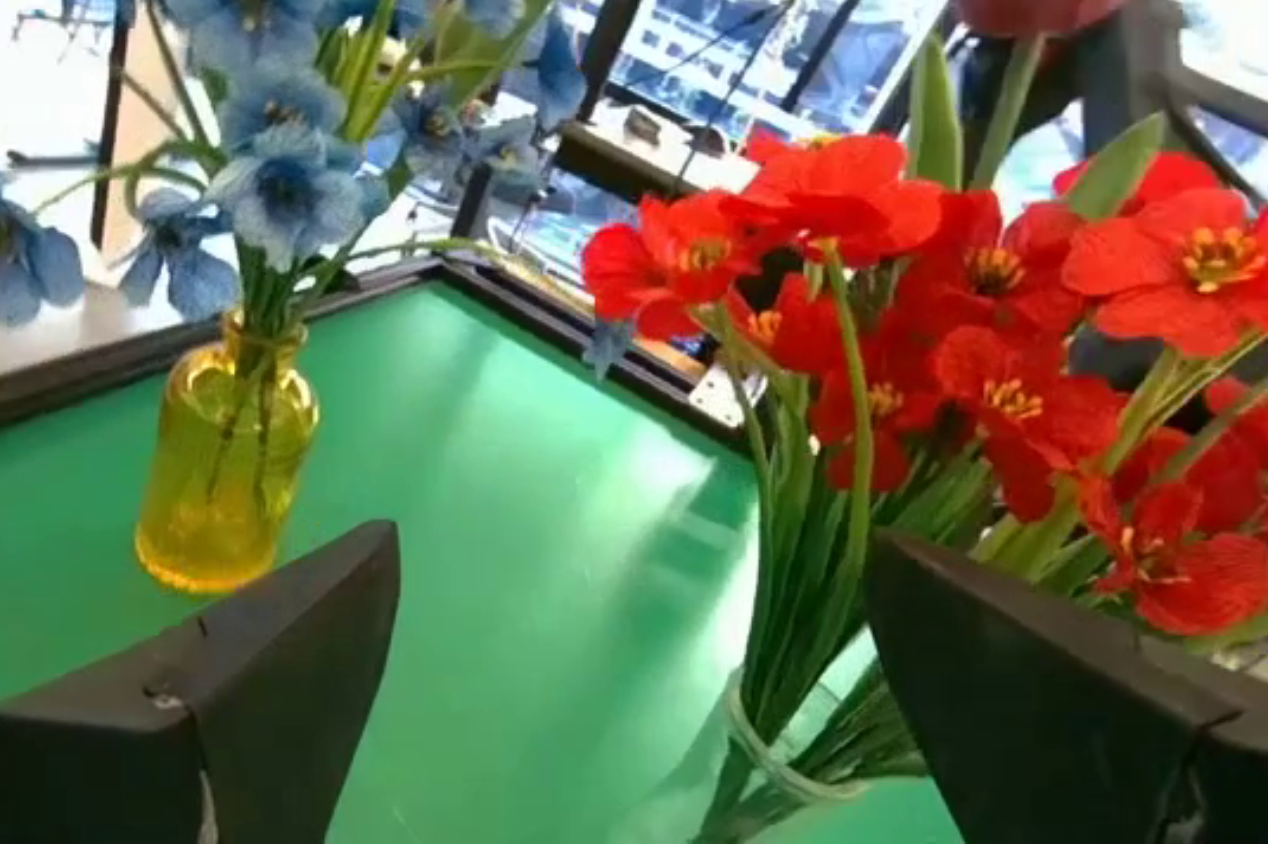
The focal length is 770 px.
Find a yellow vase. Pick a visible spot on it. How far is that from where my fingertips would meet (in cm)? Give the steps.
Where the fingertips would meet: at (615, 562), depth ~ 11.0 cm
Yellow vase: at (223, 465), depth ~ 31.9 cm
Ahead = object depth - fingertip depth = 31.9 - 11.0 = 20.9 cm
Right of the fingertips ~ -14.4 cm
Down from the fingertips ~ -0.3 cm
Total distance = sqrt(ahead**2 + right**2 + down**2) = sqrt(20.9**2 + (-14.4)**2 + (-0.3)**2) = 25.4 cm
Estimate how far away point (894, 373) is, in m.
0.166
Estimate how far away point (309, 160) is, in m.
0.237
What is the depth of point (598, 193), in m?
1.161
